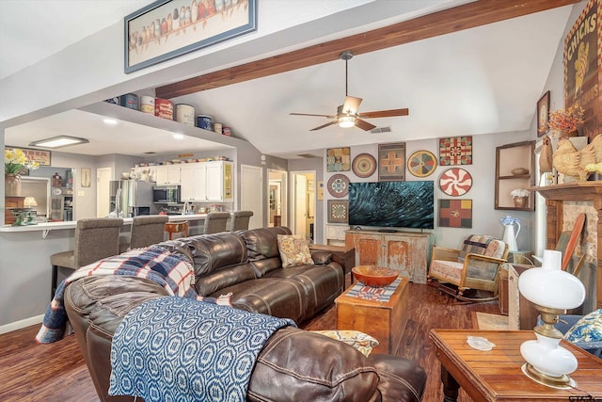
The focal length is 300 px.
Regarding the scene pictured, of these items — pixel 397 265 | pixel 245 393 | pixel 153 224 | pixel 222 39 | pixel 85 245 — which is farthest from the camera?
pixel 397 265

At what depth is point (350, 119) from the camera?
11.0 ft

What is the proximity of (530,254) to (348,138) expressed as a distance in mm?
3247

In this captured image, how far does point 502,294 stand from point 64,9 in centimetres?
469

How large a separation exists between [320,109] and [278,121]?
0.93 meters

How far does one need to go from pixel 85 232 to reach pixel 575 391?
352 centimetres

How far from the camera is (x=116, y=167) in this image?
6.64 metres

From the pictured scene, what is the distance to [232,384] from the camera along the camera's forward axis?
26.7 inches

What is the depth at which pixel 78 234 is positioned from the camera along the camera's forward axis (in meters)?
2.81

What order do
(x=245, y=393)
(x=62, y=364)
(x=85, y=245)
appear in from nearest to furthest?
1. (x=245, y=393)
2. (x=62, y=364)
3. (x=85, y=245)

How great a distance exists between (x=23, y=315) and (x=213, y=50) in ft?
11.4

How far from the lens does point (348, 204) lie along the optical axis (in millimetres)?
5660

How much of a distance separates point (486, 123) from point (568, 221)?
2396mm

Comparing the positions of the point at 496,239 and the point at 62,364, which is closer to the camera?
the point at 62,364

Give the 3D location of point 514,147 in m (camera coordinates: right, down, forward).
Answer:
(3.14, -0.79, 4.41)

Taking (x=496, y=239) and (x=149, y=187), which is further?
(x=149, y=187)

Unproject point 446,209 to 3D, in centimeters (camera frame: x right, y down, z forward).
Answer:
(241, 14, 496)

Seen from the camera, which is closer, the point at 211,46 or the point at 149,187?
the point at 211,46

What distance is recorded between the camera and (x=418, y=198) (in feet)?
16.1

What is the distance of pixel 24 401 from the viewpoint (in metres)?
1.91

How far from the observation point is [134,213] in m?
5.45

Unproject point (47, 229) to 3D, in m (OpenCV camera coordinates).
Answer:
(-2.61, 0.29, 3.08)

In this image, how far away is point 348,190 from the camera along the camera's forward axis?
5.67 metres
